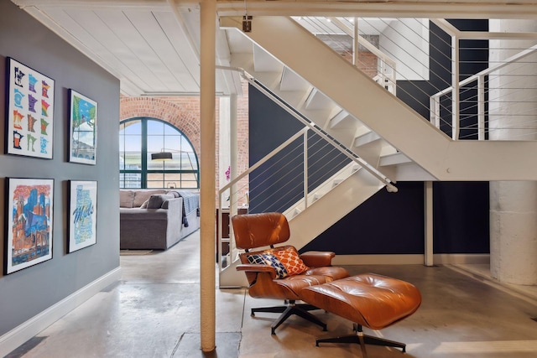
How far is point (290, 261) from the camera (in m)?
2.86
